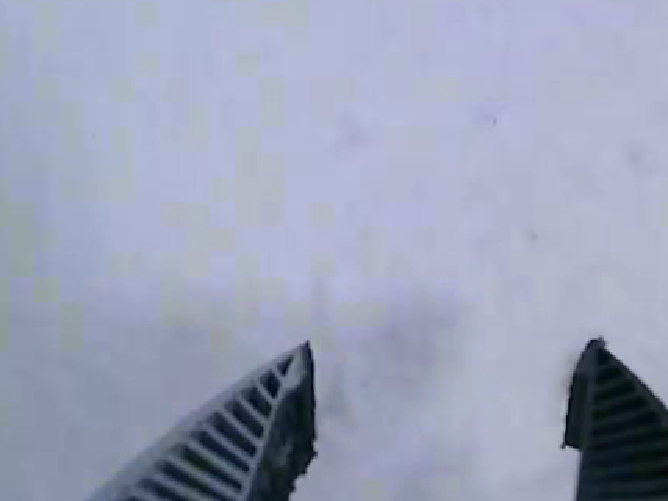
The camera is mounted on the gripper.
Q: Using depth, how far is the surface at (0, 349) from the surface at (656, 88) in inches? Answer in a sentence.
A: A string stretched from the surface at (0, 349) to the surface at (656, 88) would measure 7.2 inches.
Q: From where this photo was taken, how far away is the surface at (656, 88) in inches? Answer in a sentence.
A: The range from the camera to the surface at (656, 88) is 7.1 inches.
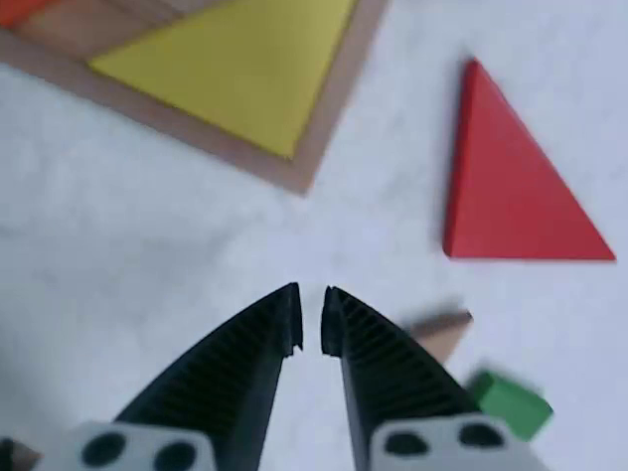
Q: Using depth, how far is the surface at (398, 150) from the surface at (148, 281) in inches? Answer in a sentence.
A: A string stretched from the surface at (398, 150) to the surface at (148, 281) would measure 4.3 inches.
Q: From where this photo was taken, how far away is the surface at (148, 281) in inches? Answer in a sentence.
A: The range from the camera to the surface at (148, 281) is 7.0 inches.
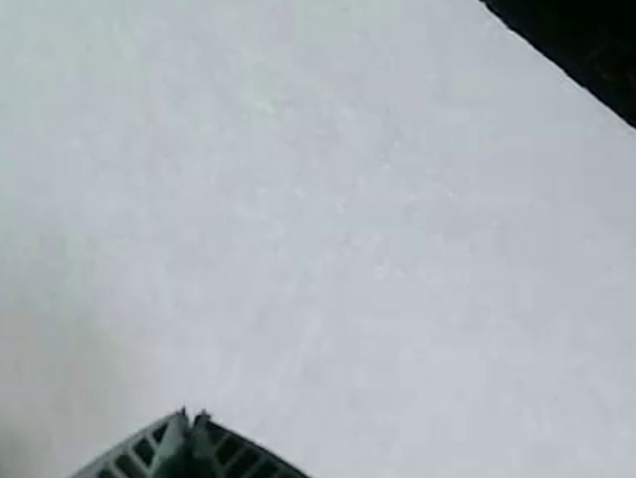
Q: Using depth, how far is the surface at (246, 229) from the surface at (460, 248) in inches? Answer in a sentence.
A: A string stretched from the surface at (246, 229) to the surface at (460, 248) would measure 2.3 inches.
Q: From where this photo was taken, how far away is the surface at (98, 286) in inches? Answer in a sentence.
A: The range from the camera to the surface at (98, 286) is 6.1 inches.
